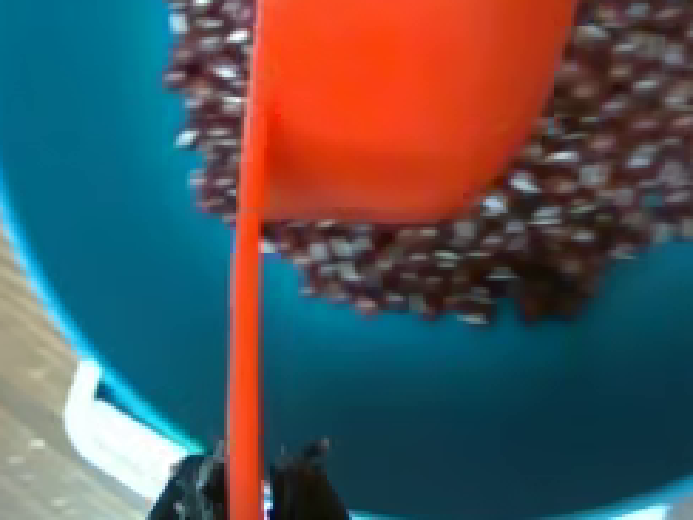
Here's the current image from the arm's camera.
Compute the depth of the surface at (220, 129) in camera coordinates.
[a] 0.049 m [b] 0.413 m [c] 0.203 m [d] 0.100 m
c
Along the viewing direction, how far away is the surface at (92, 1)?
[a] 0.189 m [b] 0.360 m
a
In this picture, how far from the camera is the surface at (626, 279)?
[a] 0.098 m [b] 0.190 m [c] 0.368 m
b
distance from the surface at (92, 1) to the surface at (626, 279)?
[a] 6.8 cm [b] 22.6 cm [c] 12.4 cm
c
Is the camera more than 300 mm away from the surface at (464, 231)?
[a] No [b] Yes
a
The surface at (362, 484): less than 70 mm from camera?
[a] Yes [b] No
b
